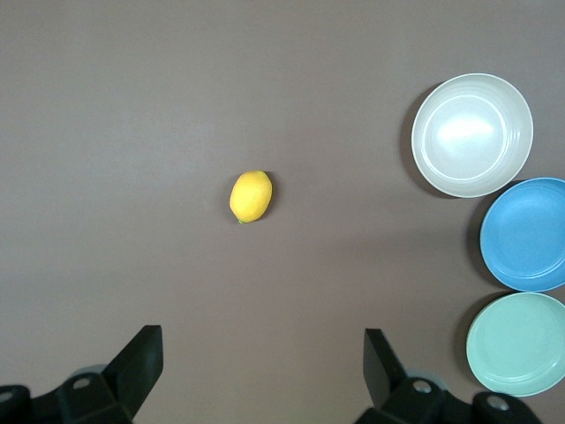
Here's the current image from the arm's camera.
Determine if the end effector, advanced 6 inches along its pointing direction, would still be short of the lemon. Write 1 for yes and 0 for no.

1

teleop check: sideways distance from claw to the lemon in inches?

Left 1.7 inches

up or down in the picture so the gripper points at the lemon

Up

